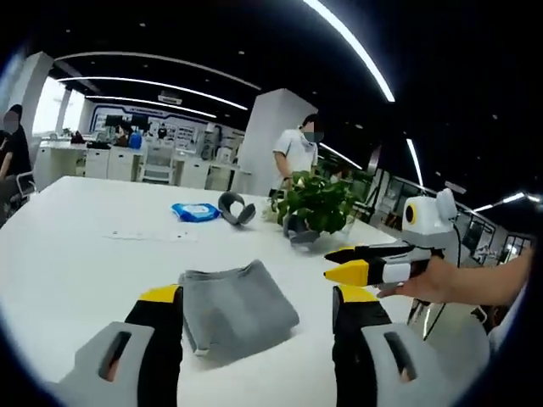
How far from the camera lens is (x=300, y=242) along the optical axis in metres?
0.628

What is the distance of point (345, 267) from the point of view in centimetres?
18.3

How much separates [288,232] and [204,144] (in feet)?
10.420

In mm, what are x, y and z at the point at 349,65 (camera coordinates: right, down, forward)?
(1279, -2137, 1867)

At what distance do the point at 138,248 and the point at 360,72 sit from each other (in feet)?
10.516

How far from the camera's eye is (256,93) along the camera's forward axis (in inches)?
163.13

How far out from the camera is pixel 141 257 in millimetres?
333

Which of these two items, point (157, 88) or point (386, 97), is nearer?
point (386, 97)

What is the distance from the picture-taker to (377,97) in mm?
2260

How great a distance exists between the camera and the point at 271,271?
0.458 meters

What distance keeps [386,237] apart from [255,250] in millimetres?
1250

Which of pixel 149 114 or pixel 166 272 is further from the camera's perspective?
pixel 149 114

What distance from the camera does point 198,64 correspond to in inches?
108.87

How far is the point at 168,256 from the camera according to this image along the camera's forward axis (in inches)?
14.94

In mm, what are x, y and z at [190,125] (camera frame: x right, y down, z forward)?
(-2566, -2806, 5371)

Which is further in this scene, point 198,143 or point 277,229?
point 198,143

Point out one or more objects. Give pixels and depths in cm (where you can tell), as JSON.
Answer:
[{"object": "grey cloth towel", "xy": [236, 311], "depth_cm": 25.6}, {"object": "leafy green potted plant", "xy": [318, 203], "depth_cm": 68.8}, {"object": "blue packet", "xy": [195, 212], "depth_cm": 63.7}, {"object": "white counter", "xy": [76, 263]}]

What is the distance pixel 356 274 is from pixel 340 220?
1.864 ft
